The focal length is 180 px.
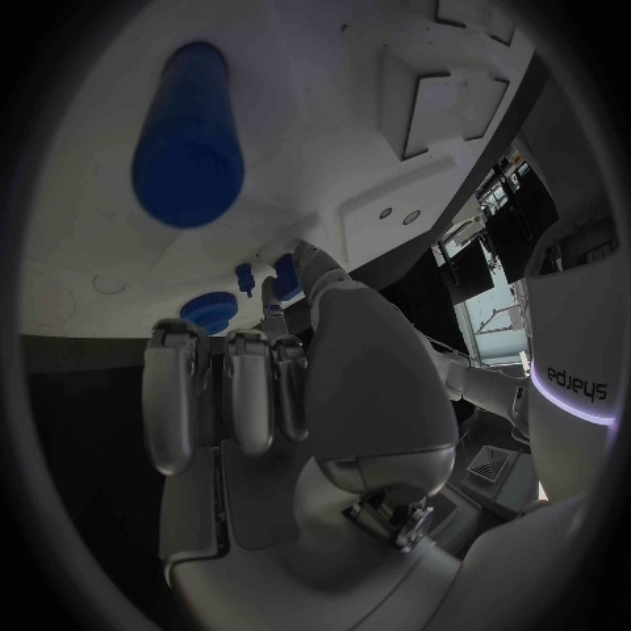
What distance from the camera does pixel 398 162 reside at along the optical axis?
0.317 ft

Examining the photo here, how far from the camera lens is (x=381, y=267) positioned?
361 mm

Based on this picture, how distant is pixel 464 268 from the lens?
1.13 metres

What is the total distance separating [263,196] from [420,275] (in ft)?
5.41

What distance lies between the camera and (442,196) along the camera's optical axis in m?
0.15

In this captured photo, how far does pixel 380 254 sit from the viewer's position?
256 millimetres

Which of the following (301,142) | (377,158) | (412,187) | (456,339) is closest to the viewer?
(301,142)

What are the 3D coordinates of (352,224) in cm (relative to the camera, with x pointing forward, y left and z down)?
(13.9, -3.5, -6.1)

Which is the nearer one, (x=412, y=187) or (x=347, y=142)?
(x=347, y=142)

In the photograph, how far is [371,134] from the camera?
0.07m

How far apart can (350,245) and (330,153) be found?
0.10 metres

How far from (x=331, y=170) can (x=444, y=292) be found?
1621 millimetres

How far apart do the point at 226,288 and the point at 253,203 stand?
0.289 ft

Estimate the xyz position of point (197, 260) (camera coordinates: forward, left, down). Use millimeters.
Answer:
(103, 78, -29)

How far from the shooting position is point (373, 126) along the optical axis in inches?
2.68

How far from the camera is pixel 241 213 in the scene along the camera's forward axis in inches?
3.52

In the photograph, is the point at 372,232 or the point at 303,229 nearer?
the point at 303,229
